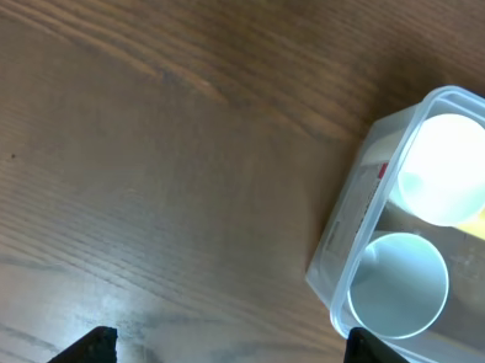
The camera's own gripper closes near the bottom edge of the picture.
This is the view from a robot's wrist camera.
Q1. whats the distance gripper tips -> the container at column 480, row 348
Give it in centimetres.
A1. 40.8 cm

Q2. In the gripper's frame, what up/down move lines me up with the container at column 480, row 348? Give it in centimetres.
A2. down 22.8 cm

